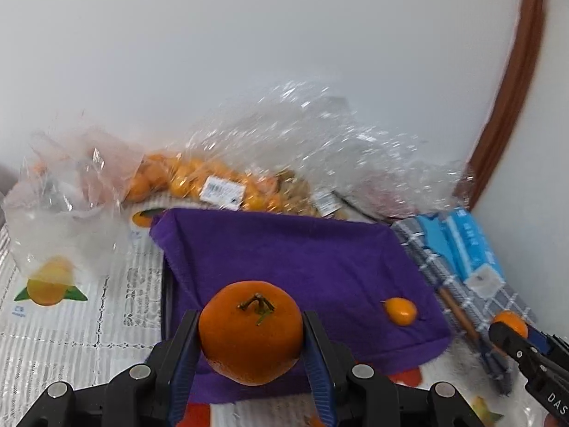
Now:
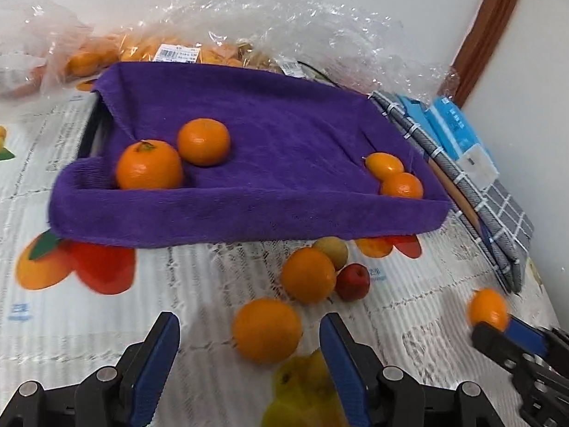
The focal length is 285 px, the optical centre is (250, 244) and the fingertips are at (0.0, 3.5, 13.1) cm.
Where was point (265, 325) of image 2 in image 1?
out of view
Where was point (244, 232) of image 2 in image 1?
[287, 388]
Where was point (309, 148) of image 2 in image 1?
[338, 299]
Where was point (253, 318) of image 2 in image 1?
out of view
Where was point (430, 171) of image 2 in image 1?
[439, 304]
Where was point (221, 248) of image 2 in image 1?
[271, 400]
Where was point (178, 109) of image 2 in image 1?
[228, 261]
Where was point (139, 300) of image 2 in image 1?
out of view
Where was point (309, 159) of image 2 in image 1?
[338, 311]
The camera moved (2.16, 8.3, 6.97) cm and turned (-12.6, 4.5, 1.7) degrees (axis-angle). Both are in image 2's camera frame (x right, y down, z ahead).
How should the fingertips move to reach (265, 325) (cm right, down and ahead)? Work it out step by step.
Same point in image 1: out of view, so can't triangulate
Estimated depth ≈ 13.2 cm
Right of the camera = (x - centre x) * depth / focal length = (265 - 250) * 13.2 / 285 = 0.7 cm
Down from the camera = (y - centre y) * depth / focal length = (325 - 244) * 13.2 / 285 = 3.8 cm
From the fingertips = (right, down, depth) - fingertips = (0.7, 3.8, 13.2) - (0.0, 3.5, 13.1) = (0.7, 0.3, 0.1) cm
Is that point where the fingertips would close? yes
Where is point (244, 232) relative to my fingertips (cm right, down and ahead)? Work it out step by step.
Same point in image 1: (287, 388)
Lens distortion: too large to triangulate
Estimated depth ≈ 17.9 cm
Right of the camera = (x - centre x) * depth / focal length = (244 - 250) * 17.9 / 285 = -0.4 cm
Down from the camera = (y - centre y) * depth / focal length = (232 - 244) * 17.9 / 285 = -0.8 cm
From the fingertips = (right, down, depth) - fingertips = (-0.4, -0.8, 17.9) - (0.0, 3.5, 13.1) = (-0.4, -4.3, 4.8) cm
Is that point where the fingertips would close? no
